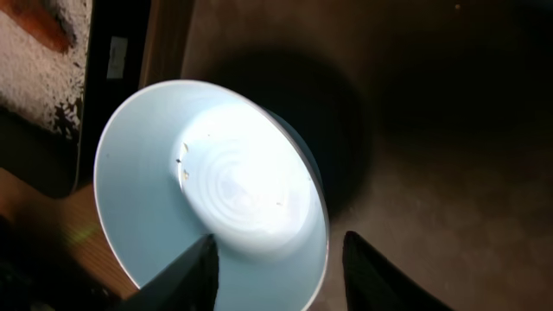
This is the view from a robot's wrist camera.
[INFO] pixel column 114, row 224 distance from viewpoint (centimeters): 14.7
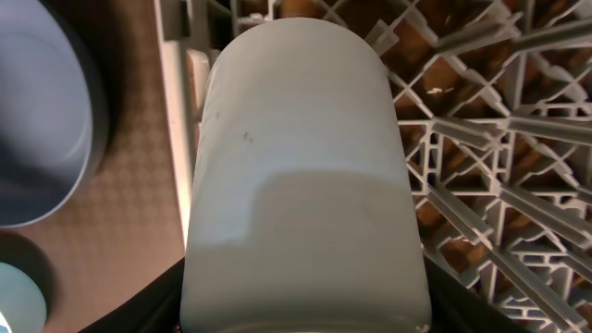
[INFO] pixel column 297, row 294 distance from viewpoint (centimeters): 6.1
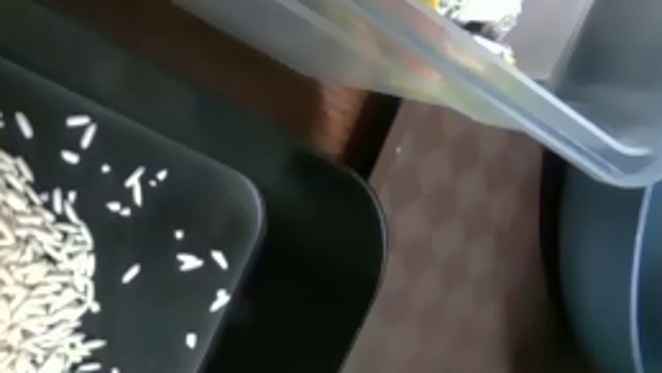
[INFO] pixel column 369, row 249 distance from viewpoint (centimeters): 20.7
